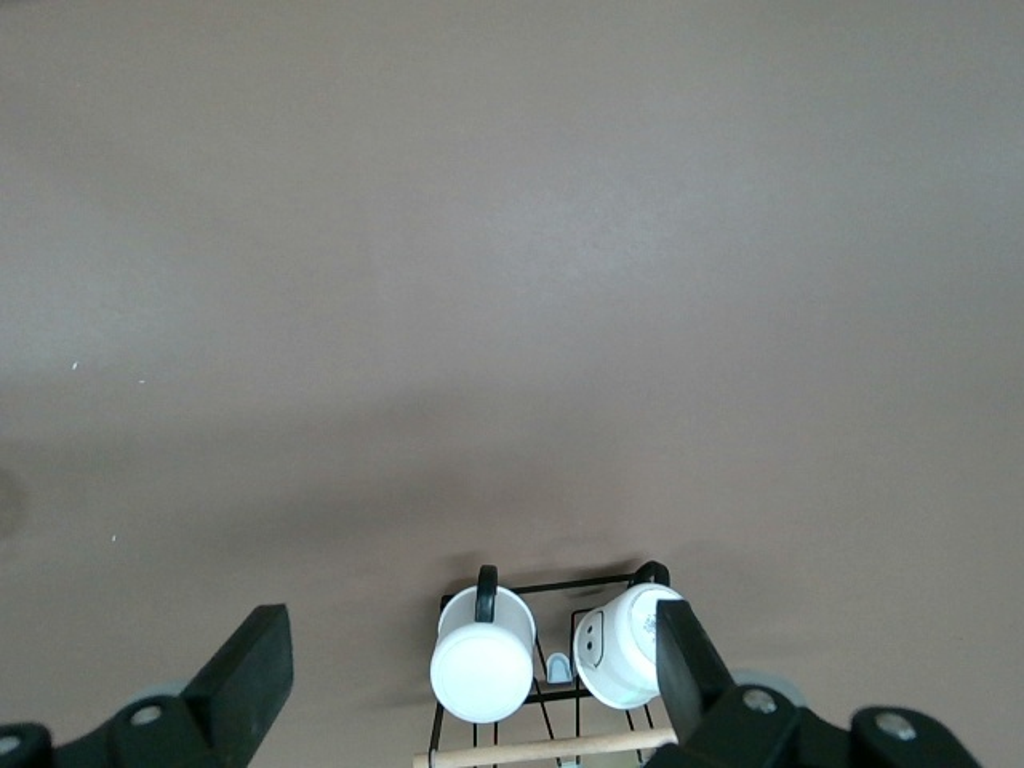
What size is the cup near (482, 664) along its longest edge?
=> approx. 127 mm
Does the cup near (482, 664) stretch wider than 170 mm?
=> no
